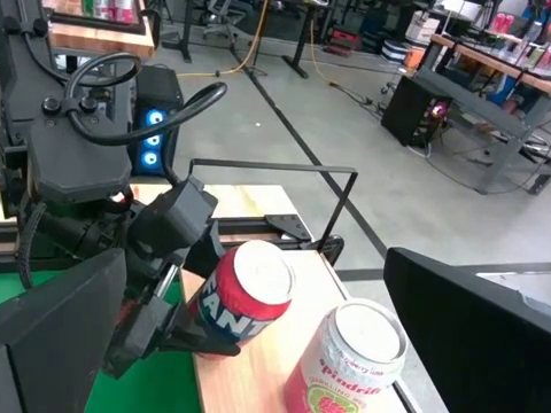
The along-axis distance from the fingertips to the green felt at <155, 389> works out to 7.3 in.
The distance separating the red can at <242, 298> from the fingertips is 6.7 in.
The straight-line distance between the gripper tips and the pink-and-white can at <349, 366> is 7.5 in.
Aligning the claw with the green felt at <155, 389> in the end effector's frame takes 3.3 in left and 9.7 in down.
